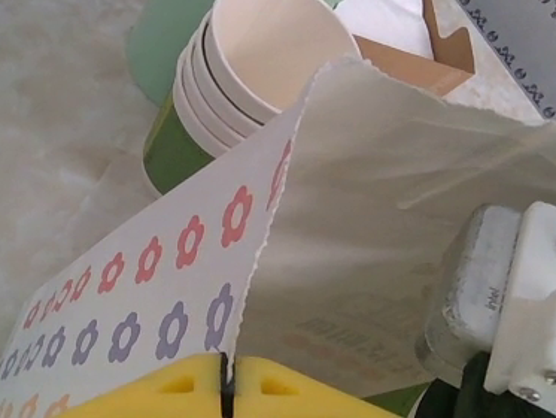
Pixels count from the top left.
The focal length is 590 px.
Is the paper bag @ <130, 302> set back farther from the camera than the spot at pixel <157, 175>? No.
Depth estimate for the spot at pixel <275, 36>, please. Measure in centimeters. 33.6 cm.
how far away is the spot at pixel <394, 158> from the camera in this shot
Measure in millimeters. 169 mm.
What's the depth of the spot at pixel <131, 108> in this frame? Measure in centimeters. 41.6 cm.
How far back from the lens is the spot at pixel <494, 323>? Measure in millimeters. 133 mm.
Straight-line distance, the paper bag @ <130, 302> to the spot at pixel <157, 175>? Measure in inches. 9.5 in.
